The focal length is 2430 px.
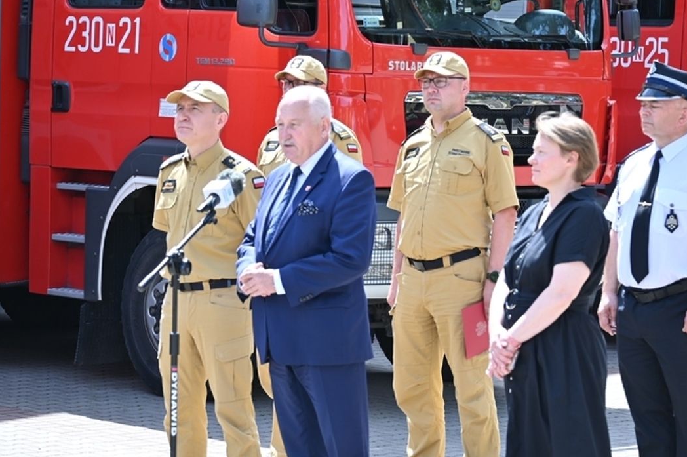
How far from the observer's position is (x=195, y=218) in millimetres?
10303

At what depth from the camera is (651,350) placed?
1002cm

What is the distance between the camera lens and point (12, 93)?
1579cm

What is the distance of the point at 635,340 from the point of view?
10078mm

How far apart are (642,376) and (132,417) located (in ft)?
16.3

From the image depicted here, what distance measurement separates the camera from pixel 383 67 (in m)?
14.1

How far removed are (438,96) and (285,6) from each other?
3115 millimetres

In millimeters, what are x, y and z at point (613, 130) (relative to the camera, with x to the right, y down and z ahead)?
(1747, -633, 15744)

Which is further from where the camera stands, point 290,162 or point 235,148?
point 235,148

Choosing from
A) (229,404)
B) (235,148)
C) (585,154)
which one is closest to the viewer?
(585,154)

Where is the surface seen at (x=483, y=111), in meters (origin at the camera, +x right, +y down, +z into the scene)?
(0.85, -0.71, 14.71)

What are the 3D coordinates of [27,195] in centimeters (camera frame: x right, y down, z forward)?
(-209, -22, 1608)

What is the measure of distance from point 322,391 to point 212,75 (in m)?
5.20

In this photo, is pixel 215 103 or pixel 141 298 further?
pixel 141 298

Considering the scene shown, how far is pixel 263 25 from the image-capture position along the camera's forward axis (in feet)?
43.3

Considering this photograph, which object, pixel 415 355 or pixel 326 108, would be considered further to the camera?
pixel 415 355

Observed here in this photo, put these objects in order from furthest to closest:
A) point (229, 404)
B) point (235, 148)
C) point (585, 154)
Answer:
point (235, 148) → point (229, 404) → point (585, 154)

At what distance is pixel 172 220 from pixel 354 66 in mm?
3631

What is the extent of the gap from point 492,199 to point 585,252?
2574mm

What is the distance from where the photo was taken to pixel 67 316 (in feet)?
63.4

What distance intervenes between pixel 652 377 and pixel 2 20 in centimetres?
692

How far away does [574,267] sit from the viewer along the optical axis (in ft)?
28.0

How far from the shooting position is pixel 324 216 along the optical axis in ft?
29.9
